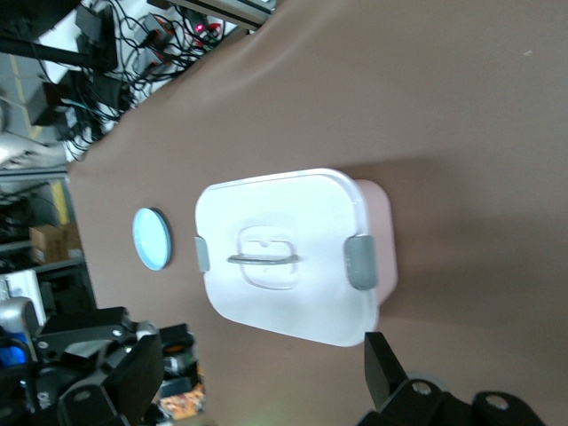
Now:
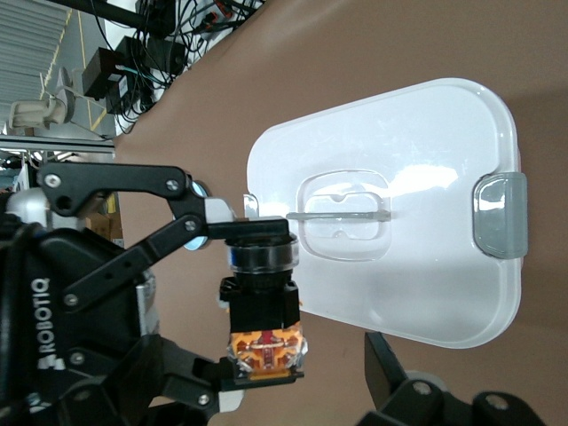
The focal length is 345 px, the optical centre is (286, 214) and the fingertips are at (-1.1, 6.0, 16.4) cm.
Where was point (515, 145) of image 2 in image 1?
[366, 217]
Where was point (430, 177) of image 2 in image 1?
[319, 236]
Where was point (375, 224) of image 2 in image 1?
[290, 264]
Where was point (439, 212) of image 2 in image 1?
[326, 259]
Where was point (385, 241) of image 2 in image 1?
[296, 276]
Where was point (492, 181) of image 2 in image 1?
[353, 241]
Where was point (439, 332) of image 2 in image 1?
[332, 336]
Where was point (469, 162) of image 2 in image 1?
[340, 228]
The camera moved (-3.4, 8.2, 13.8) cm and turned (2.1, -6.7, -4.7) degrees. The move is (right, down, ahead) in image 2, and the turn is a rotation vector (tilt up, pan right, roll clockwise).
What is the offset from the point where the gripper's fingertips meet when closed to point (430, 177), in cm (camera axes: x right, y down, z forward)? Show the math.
Match in image 1: (319, 236)
Lens distortion: small
Without the rotation = (319, 236) rotated by (-2.1, 6.7, 4.7) degrees = (358, 254)
Parallax in y = 254 - 177 = 77 px
Pixels from centre = 254 - 214 = 40 px
Depth = (focal length * move down - pixels from centre * move ahead) / parallax = (345 * 8.2 - 40 * 13.8) / 77 = (2829 - 552) / 77 = 2277 / 77 = 29.6 cm
Right of the camera = (x - centre x) * depth / focal length = (430 - 286) * 29.6 / 345 = 12.4 cm
Down from the camera = (y - centre y) * depth / focal length = (177 - 214) * 29.6 / 345 = -3.2 cm
From the fingertips = (right, down, depth) - fingertips = (12.4, -3.2, 29.6) - (-1.1, 6.0, 16.4) = (13.5, -9.2, 13.2) cm
Would the fingertips close on that exact spot? no
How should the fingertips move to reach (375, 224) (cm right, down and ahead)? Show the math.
Match in image 1: (290, 264)
Lens distortion: small
Without the rotation = (290, 264) rotated by (-2.1, 6.7, 4.7) degrees = (326, 279)
Parallax in y = 279 - 224 = 55 px
Pixels from centre = 279 - 214 = 65 px
Depth = (focal length * move down - pixels from centre * move ahead) / parallax = (345 * 8.2 - 65 * 13.8) / 55 = (2829 - 897) / 55 = 1932 / 55 = 35.1 cm
Right of the camera = (x - centre x) * depth / focal length = (375 - 286) * 35.1 / 345 = 9.1 cm
Down from the camera = (y - centre y) * depth / focal length = (224 - 214) * 35.1 / 345 = 1.0 cm
From the fingertips = (right, down, depth) - fingertips = (9.1, 1.0, 35.1) - (-1.1, 6.0, 16.4) = (10.2, -5.0, 18.7) cm
Would the fingertips close on that exact spot? no
